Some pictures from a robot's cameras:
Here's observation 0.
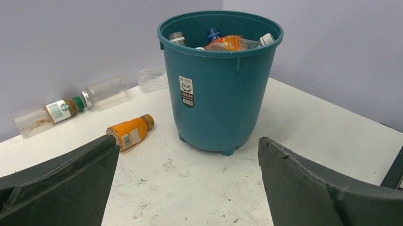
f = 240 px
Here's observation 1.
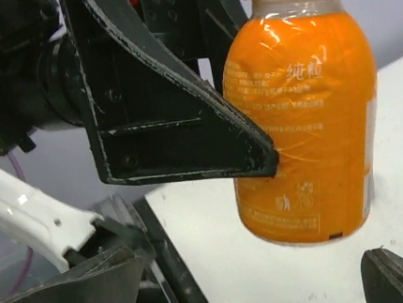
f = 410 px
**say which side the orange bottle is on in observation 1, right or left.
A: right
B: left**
A: right

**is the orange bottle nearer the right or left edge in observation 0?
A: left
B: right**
A: left

